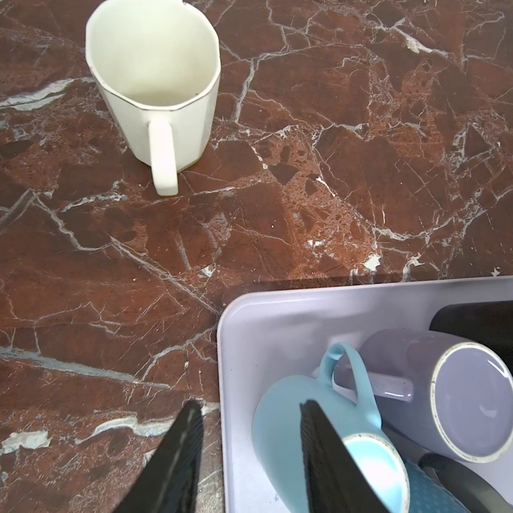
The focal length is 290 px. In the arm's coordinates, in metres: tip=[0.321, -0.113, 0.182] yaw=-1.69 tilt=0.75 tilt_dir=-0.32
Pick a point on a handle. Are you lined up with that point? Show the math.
Handle: pixel (162, 150)
Where the gripper would land if lowered vertically: (211, 367)
Error right in the picture ≈ -0.042 m
Error up in the picture ≈ 0.131 m
Picture right, in the arm's axes = (cos(yaw), sin(yaw)) = (cos(-1.69), sin(-1.69)) = (-0.119, -0.993)
Picture up, in the arm's axes = (-sin(yaw), cos(yaw)) = (0.993, -0.119)
Move = error right × picture right + error up × picture up = -0.042 × (-0.119, -0.993) + 0.131 × (0.993, -0.119) = (0.135, 0.026) m
New position = tip + move = (0.321, -0.113) + (0.135, 0.026) = (0.456, -0.087) m
Length of the move = √(0.135² + 0.026²) = 0.137 m
Lined up (within 0.02 m)? 0.137 ≥ 0.02, so no
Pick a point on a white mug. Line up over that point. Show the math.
White mug: pixel (150, 38)
Where the gripper would land if lowered vertically: (211, 367)
Error right in the picture ≈ -0.059 m
Error up in the picture ≈ 0.227 m
Picture right, in the arm's axes = (cos(yaw), sin(yaw)) = (cos(-1.69), sin(-1.69)) = (-0.119, -0.993)
Picture up, in the arm's axes = (-sin(yaw), cos(yaw)) = (0.993, -0.119)
Move = error right × picture right + error up × picture up = -0.059 × (-0.119, -0.993) + 0.227 × (0.993, -0.119) = (0.232, 0.032) m
New position = tip + move = (0.321, -0.113) + (0.232, 0.032) = (0.553, -0.081) m
Length of the move = √(0.232² + 0.032²) = 0.234 m
Already lined up (within 0.02 m)? 0.234 ≥ 0.02, so no
